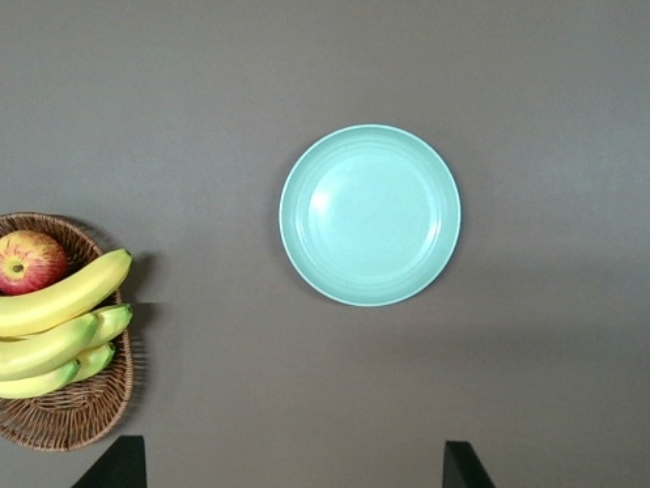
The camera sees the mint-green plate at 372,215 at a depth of 57.4 centimetres.
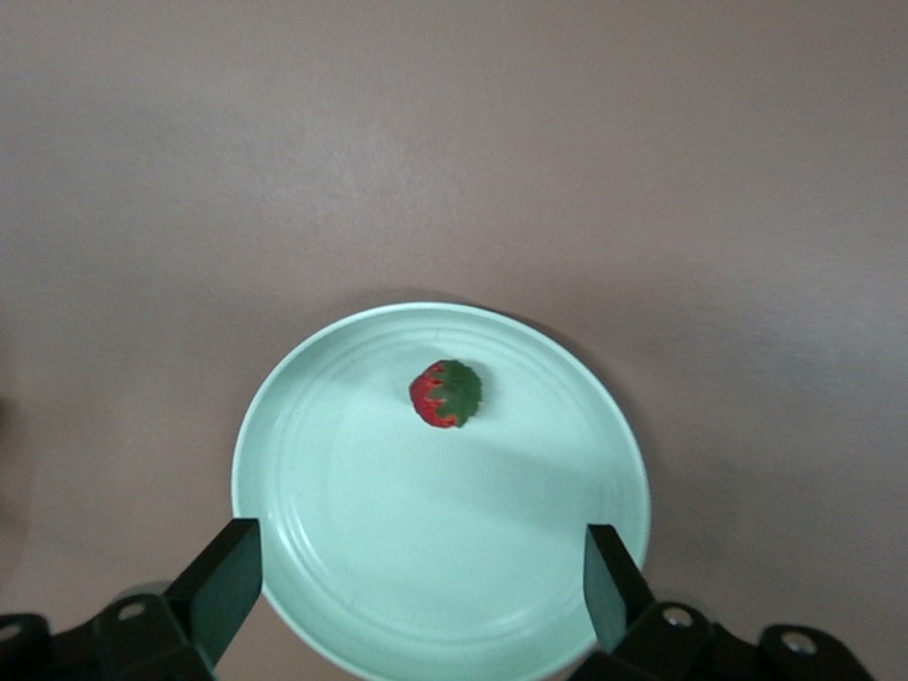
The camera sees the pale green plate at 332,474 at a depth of 28.2 centimetres.
